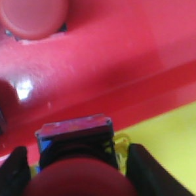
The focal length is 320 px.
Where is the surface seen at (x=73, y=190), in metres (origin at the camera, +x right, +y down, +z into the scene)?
(-0.007, 0.025, 0.087)

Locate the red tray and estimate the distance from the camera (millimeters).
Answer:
(164,18), 258 millimeters

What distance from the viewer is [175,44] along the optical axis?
26.1 centimetres

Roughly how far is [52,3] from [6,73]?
92mm

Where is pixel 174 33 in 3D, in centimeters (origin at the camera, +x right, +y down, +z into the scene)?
(6.1, -5.1, 26.0)

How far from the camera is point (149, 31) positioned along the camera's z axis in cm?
25.7

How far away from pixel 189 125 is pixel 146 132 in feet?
0.120

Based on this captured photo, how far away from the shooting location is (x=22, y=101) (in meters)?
0.247

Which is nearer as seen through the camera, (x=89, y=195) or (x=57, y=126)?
(x=89, y=195)

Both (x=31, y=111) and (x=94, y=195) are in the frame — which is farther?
(x=31, y=111)

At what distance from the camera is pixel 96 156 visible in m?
0.104

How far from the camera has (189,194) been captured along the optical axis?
3.32 inches

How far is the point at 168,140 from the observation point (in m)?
0.271

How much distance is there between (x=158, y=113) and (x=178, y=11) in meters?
0.086

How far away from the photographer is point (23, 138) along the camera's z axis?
0.230 meters

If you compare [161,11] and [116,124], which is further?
[161,11]

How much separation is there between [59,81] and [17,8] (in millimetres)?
90

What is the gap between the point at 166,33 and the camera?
259 mm
